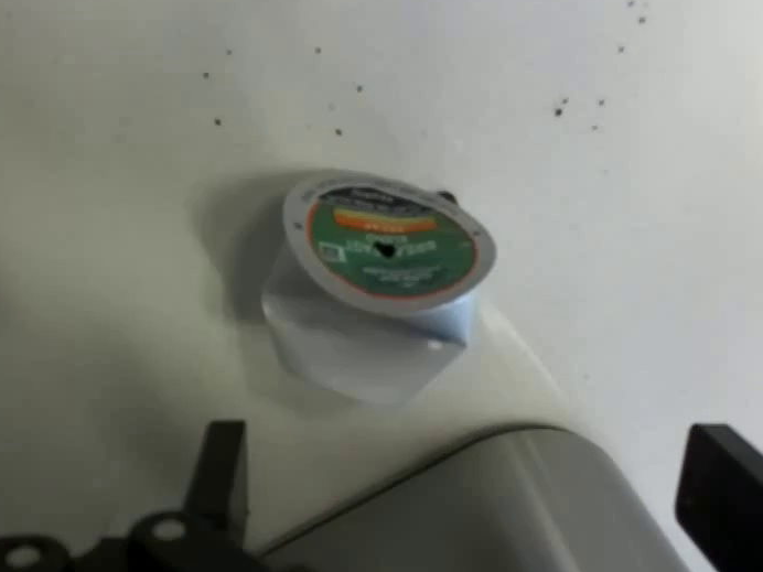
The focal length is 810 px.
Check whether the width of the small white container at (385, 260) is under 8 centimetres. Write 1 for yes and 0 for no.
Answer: 1
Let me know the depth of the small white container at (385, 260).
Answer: approximately 17.9 centimetres
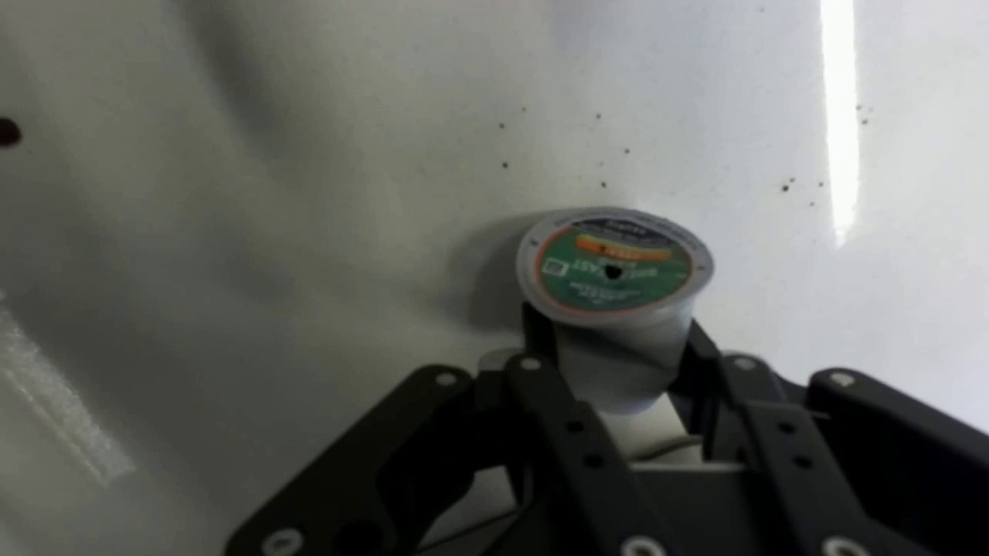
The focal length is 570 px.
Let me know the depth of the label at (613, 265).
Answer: approximately 14.9 centimetres
